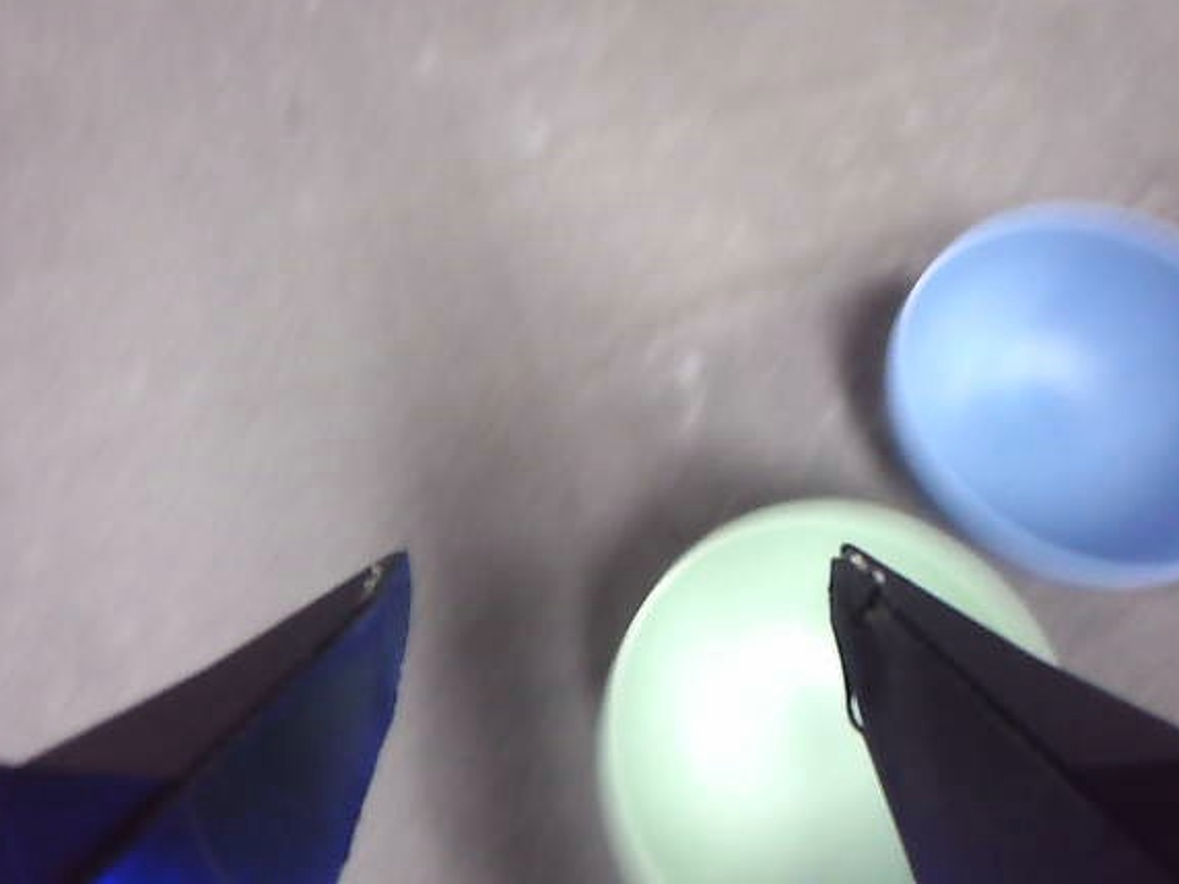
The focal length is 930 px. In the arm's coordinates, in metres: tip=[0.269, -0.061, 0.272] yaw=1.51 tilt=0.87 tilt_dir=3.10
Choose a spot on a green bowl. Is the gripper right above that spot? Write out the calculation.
Green bowl: pixel (738, 779)
Where the gripper would land: (644, 775)
Offset right in the picture ≈ 0.035 m
Offset up in the picture ≈ 0.003 m
Picture right, in the arm's axes = (cos(yaw), sin(yaw)) = (cos(1.51), sin(1.51)) = (0.061, 0.998)
Picture up, in the arm's axes = (-sin(yaw), cos(yaw)) = (-0.998, 0.061)
Move = offset right × picture right + offset up × picture up = 0.035 × (0.061, 0.998) + 0.003 × (-0.998, 0.061) = (-0.001, 0.035) m
Goal = tip + move = (0.269, -0.061) + (-0.001, 0.035) = (0.268, -0.026) m
Distance to move = √((-0.001)² + 0.035²) = 0.035 m
Lined up (within 0.02 m)? 0.035 ≥ 0.02, so no
